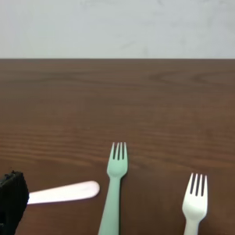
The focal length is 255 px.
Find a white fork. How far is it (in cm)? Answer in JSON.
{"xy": [194, 200], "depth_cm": 27.6}
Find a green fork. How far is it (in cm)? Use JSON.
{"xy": [114, 190], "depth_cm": 29.1}
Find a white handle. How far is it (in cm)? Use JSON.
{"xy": [65, 192], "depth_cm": 28.9}
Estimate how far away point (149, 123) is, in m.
0.401
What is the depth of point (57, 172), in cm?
32.1
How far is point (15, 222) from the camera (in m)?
0.092
